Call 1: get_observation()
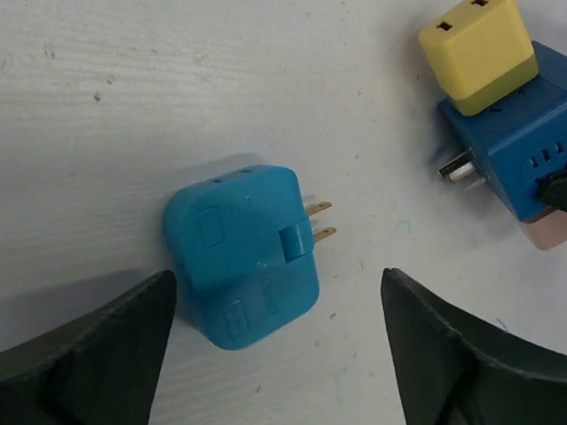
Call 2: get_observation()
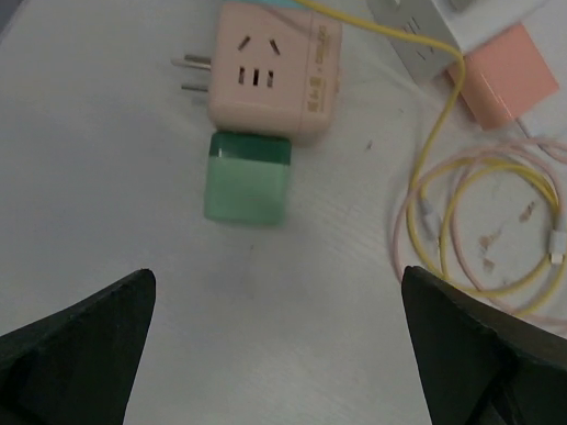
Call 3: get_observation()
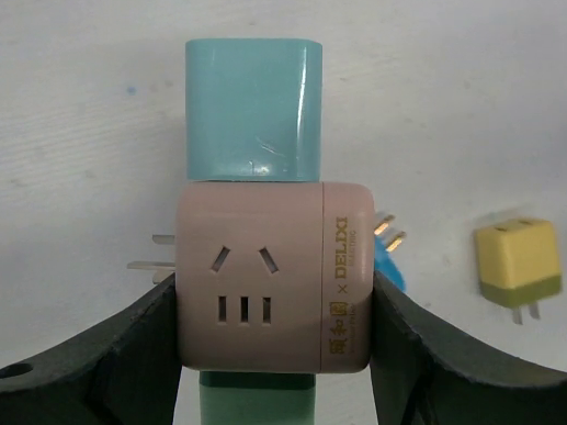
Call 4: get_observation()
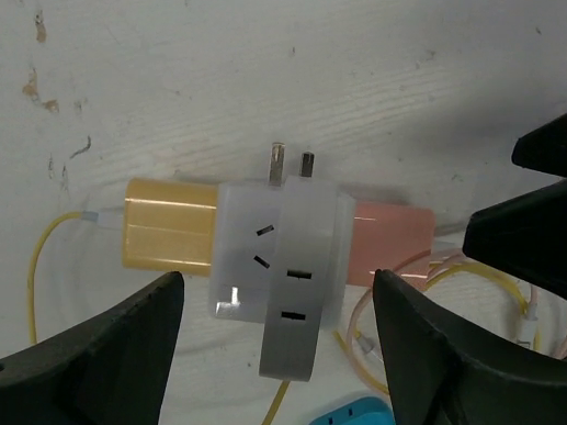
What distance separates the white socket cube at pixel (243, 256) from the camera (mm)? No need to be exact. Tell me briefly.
Roughly 179 millimeters.
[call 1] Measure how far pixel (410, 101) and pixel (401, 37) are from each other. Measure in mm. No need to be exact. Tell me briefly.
approx 34 millimeters
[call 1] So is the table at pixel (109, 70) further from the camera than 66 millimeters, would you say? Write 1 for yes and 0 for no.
1
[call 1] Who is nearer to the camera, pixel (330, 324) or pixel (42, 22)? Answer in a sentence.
It's pixel (42, 22).
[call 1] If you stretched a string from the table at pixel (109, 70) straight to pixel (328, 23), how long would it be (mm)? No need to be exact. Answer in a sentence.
My estimate is 98 millimeters.
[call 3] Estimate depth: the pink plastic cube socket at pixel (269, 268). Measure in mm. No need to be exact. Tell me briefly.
Somewhere near 118 millimeters.
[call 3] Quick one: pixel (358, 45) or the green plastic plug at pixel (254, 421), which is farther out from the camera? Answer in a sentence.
Pixel (358, 45) is the more distant one.
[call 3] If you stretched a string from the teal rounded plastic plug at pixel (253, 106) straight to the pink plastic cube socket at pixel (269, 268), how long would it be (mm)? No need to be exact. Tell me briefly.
Close to 47 millimeters.
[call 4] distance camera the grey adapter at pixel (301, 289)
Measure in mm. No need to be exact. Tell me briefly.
Maybe 154 millimeters.
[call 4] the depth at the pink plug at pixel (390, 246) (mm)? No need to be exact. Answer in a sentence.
I'd estimate 203 millimeters.
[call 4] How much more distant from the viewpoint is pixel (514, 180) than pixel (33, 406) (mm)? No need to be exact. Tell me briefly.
Just about 165 millimeters.
